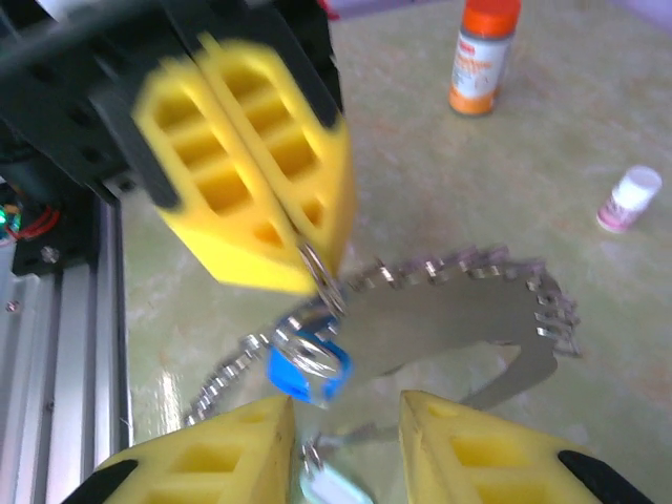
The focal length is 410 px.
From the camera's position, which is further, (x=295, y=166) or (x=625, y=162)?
(x=625, y=162)

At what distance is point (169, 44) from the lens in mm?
112

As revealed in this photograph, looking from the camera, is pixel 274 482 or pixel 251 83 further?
pixel 251 83

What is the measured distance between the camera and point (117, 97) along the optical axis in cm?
10.1

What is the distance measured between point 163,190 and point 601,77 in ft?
1.856

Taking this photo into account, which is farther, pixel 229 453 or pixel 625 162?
pixel 625 162

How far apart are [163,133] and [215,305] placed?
0.249m

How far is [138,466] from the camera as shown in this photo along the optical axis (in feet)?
0.206

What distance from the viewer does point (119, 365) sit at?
30.7 cm

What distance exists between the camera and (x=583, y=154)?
410mm

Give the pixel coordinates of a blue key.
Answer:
[305,362]

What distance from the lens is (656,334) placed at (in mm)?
297

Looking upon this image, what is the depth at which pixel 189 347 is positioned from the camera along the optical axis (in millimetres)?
310

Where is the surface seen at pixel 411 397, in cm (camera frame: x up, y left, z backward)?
(-3.0, -1.5, -8.5)

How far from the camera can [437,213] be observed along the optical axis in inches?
14.73

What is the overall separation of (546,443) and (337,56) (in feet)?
1.844

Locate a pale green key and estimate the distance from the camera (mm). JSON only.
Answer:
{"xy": [336, 488], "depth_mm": 249}

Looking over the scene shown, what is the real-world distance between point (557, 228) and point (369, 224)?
6.52 inches

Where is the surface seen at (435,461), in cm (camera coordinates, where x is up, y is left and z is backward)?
(-3.2, -1.5, -6.2)
